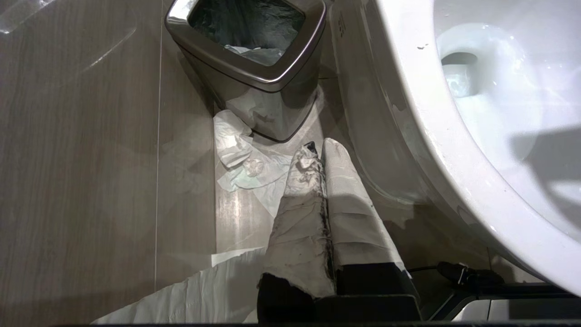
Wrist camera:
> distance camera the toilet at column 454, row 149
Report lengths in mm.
291 millimeters
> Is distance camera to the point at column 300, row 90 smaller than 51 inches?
yes
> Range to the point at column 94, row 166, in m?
0.292 meters
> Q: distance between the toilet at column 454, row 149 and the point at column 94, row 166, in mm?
359 millimeters
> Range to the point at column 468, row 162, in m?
0.287 meters
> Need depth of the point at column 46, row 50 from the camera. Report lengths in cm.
25.2 centimeters
